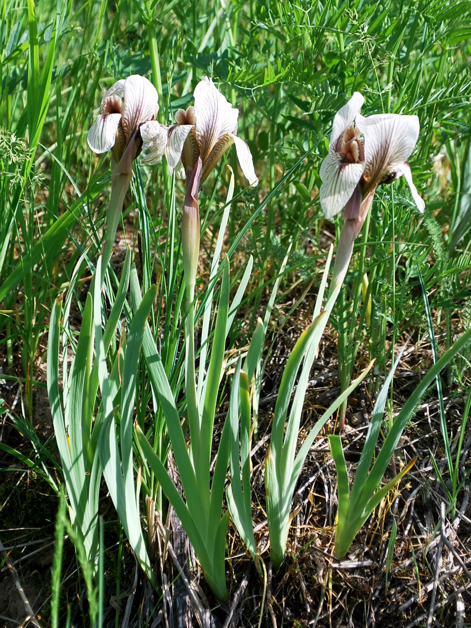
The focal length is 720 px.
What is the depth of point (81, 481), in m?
0.569
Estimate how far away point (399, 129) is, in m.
0.509
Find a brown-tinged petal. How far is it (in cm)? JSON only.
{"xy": [212, 117], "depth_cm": 52.9}
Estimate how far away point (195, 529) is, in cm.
56.0
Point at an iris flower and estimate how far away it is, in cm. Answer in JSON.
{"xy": [124, 140], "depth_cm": 55.1}
